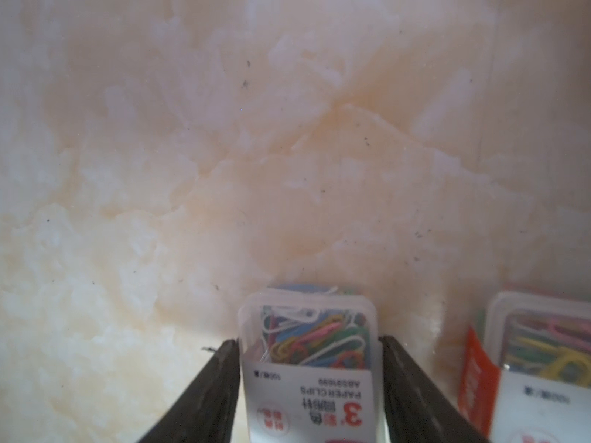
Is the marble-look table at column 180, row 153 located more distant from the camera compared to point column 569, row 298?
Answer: yep
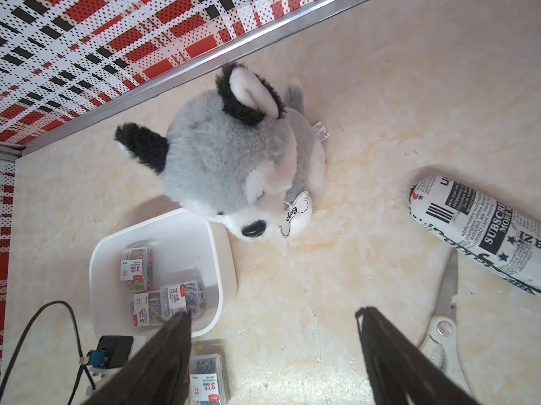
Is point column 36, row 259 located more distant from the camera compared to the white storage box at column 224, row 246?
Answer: yep
